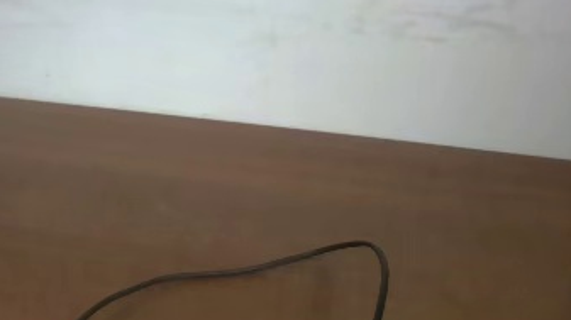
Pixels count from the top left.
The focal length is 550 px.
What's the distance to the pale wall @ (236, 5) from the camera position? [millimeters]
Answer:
~587 millimeters
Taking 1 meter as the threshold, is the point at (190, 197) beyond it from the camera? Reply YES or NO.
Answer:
NO
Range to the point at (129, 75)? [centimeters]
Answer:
~62.8 centimeters
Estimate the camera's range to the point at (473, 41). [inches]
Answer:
~22.9 inches
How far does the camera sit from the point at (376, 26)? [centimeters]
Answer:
~58.4 centimeters
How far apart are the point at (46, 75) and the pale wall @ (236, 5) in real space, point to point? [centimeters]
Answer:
~24.5 centimeters
